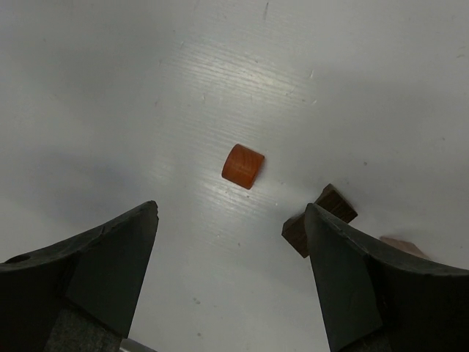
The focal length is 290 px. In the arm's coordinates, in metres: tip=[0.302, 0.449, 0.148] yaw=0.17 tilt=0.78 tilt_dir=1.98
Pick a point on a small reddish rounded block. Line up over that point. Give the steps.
Small reddish rounded block: pixel (243, 164)
Going straight down, the gripper lands at: (266, 176)
Offset right in the picture ≈ -0.019 m
Offset up in the picture ≈ 0.012 m
Picture right, in the arm's axes = (cos(yaw), sin(yaw)) = (cos(0.17), sin(0.17)) = (0.986, 0.169)
Picture up, in the arm's axes = (-sin(yaw), cos(yaw)) = (-0.169, 0.986)
Move = offset right × picture right + offset up × picture up = -0.019 × (0.986, 0.169) + 0.012 × (-0.169, 0.986) = (-0.021, 0.009) m
Target = tip + move = (0.302, 0.449) + (-0.021, 0.009) = (0.281, 0.458) m
Distance to move = √((-0.021)² + 0.009²) = 0.023 m
Lined up already (within 0.02 m)? 0.023 ≥ 0.02, so no
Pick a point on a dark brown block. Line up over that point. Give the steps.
Dark brown block: pixel (331, 201)
Going straight down, the gripper lands at: (266, 176)
Offset right in the picture ≈ 0.058 m
Offset up in the picture ≈ -0.015 m
Picture right, in the arm's axes = (cos(yaw), sin(yaw)) = (cos(0.17), sin(0.17)) = (0.986, 0.169)
Picture up, in the arm's axes = (-sin(yaw), cos(yaw)) = (-0.169, 0.986)
Move = offset right × picture right + offset up × picture up = 0.058 × (0.986, 0.169) + (-0.015) × (-0.169, 0.986) = (0.060, -0.005) m
Target = tip + move = (0.302, 0.449) + (0.060, -0.005) = (0.362, 0.444) m
Distance to move = √(0.060² + (-0.005)²) = 0.060 m
Lined up already (within 0.02 m)? 0.060 ≥ 0.02, so no
